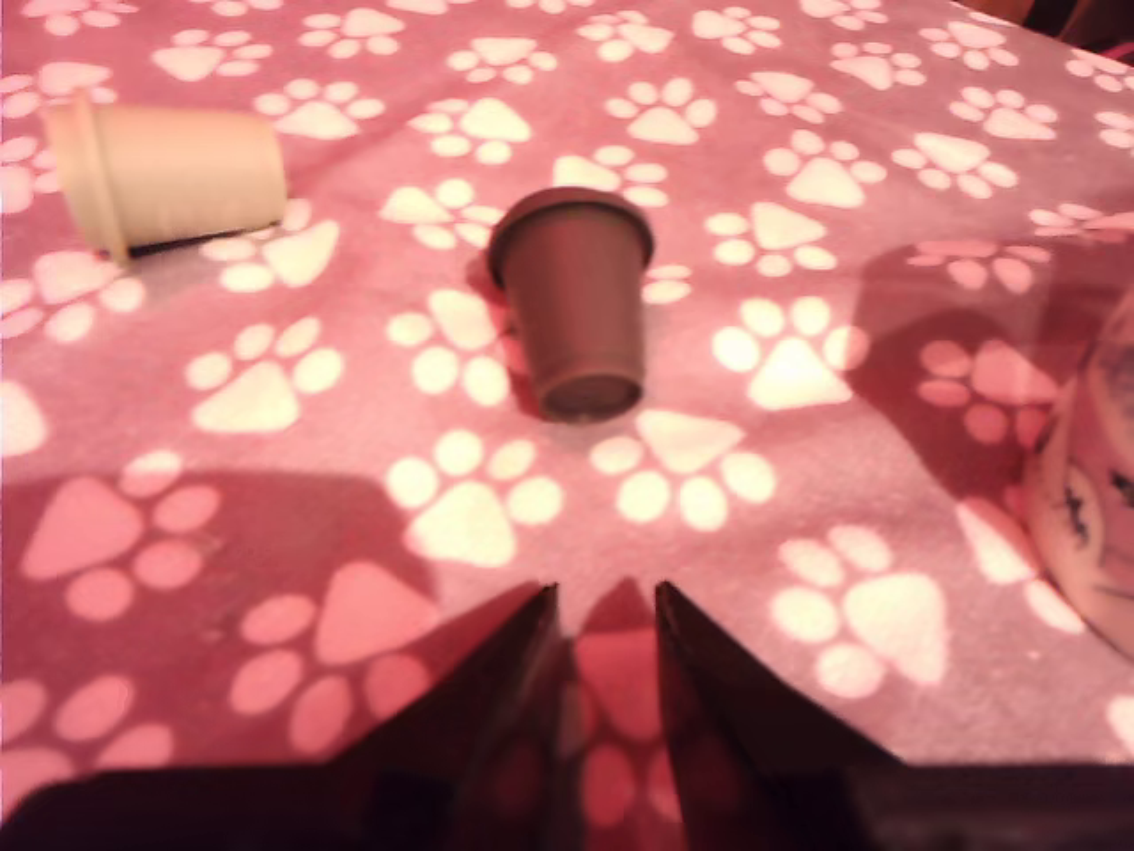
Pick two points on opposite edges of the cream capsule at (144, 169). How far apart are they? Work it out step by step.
Real size ≈ 4.4 cm
Edge pixels: (63, 191), (275, 136)
Size in the image = √((275 - 63)² + (191 - 136)²) = 219 px
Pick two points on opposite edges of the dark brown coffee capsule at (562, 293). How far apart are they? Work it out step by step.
Real size ≈ 4.6 cm
Edge pixels: (562, 188), (562, 421)
Size in the image = 421 - 188 = 233 px
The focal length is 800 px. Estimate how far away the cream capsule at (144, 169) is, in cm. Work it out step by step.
Depth = focal length × real size / size in the image = 800 × 4.4 / 219 = 16.1 cm
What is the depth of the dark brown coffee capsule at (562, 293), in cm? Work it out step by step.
Depth = focal length × real size / size in the image = 800 × 4.6 / 233 = 15.8 cm
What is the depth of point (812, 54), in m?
0.268
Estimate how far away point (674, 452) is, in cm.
15.9
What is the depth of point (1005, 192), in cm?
22.7
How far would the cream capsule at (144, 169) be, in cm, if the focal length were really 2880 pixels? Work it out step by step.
Depth = focal length × real size / size in the image = 2880 × 4.4 / 219 = 57.9 cm
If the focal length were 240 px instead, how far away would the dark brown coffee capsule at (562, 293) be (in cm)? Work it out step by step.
Depth = focal length × real size / size in the image = 240 × 4.6 / 233 = 4.7 cm
